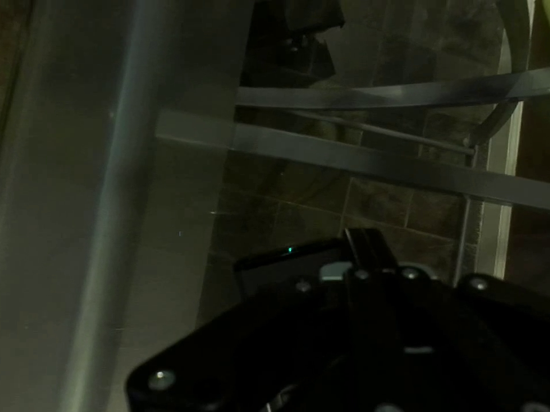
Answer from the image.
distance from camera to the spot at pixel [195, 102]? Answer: 21.8 cm
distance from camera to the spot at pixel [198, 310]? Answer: 21.4 cm
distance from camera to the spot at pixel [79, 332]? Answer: 20.8 cm
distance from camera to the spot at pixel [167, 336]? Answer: 21.4 cm
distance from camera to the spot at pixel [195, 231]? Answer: 21.6 cm
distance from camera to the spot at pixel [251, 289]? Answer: 17.6 cm
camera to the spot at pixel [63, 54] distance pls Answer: 20.4 cm
